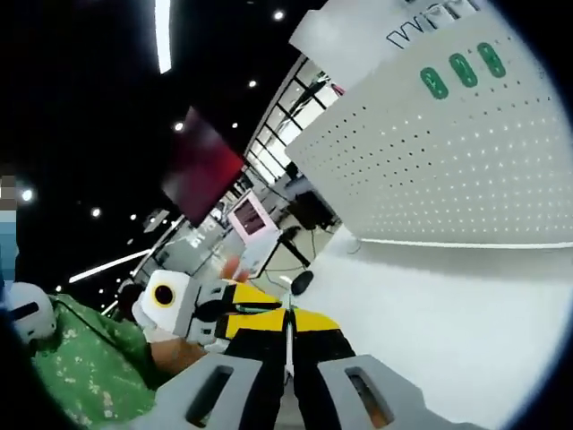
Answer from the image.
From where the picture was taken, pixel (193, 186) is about 810 mm away.
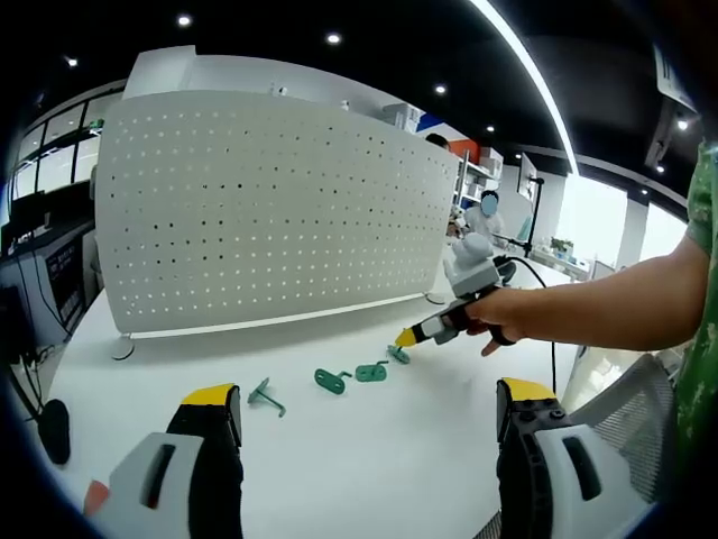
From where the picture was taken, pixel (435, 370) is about 341 mm away.
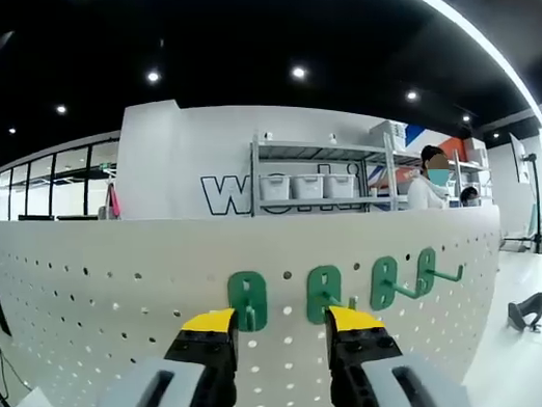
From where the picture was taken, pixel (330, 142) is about 2150 mm away.
